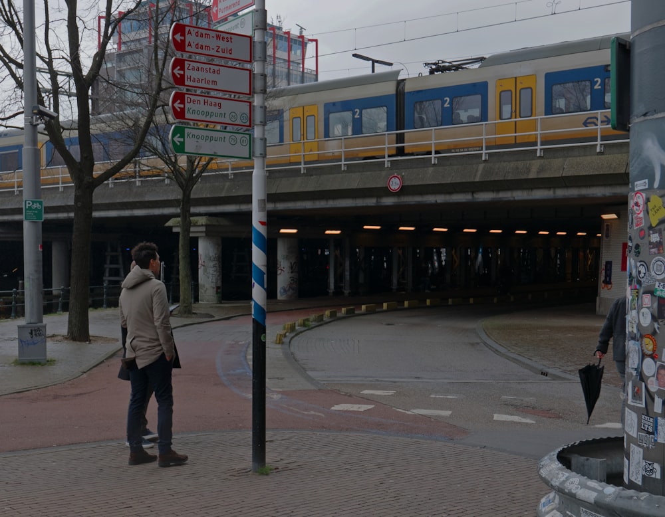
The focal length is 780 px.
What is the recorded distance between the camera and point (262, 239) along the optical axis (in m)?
6.91

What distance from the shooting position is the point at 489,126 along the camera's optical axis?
2402cm

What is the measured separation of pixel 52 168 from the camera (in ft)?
117

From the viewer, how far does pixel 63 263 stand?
44.2m

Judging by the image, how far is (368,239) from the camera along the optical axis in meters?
37.0

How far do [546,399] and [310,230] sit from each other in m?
23.1

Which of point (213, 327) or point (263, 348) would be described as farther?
point (213, 327)

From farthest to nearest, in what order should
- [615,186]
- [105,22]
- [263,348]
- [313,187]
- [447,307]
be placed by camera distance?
1. [447,307]
2. [313,187]
3. [615,186]
4. [105,22]
5. [263,348]

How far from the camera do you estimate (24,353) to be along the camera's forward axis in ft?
44.1

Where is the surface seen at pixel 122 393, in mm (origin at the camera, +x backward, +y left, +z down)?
(-11336, 3057, 1962)

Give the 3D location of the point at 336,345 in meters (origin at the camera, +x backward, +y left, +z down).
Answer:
(-18.02, -0.08, 2.01)

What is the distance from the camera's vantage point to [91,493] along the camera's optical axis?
6047 mm

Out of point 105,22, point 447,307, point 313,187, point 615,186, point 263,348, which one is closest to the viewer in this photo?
point 263,348

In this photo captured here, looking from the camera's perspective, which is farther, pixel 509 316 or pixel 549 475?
pixel 509 316

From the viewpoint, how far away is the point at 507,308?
3014 cm

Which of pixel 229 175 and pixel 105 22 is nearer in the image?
pixel 105 22

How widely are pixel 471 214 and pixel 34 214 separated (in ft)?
68.5

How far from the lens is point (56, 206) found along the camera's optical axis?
3369 cm

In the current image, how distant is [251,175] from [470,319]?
9.02 metres

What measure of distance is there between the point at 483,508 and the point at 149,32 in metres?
16.9

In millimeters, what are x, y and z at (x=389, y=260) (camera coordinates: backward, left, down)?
(-44250, -3234, 95)

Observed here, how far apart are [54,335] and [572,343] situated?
38.4ft

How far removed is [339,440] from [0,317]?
27.5 m
